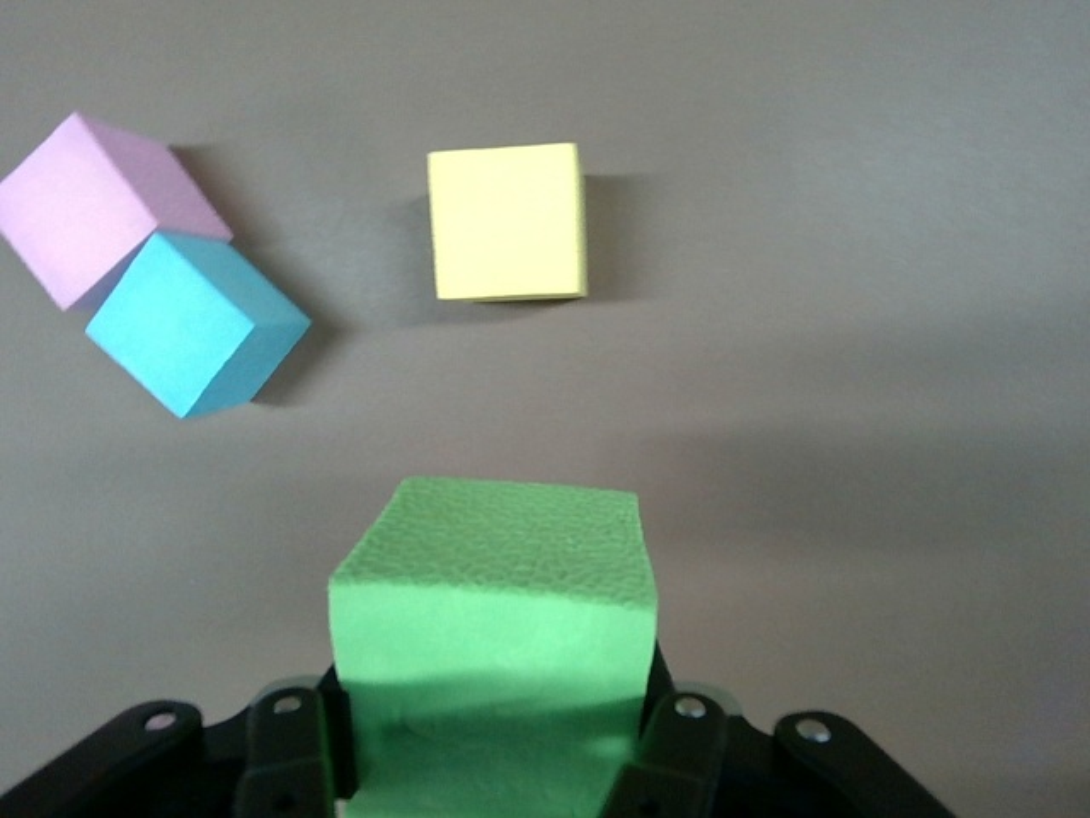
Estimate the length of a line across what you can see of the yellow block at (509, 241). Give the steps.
Actual size ≈ 6.2 cm
Endpoints: (503, 146), (513, 301)
Apparent size = √((513 - 503)² + (301 - 146)²) = 155 px
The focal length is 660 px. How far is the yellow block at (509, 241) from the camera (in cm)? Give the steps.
Distance from the camera = focal length × actual size / apparent size = 660 × 6.2 / 155 = 26.4 cm
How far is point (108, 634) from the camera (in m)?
0.392
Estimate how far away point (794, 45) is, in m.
0.306
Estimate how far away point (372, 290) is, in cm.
34.4
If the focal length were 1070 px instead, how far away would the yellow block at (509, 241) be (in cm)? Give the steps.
Distance from the camera = focal length × actual size / apparent size = 1070 × 6.2 / 155 = 42.8 cm
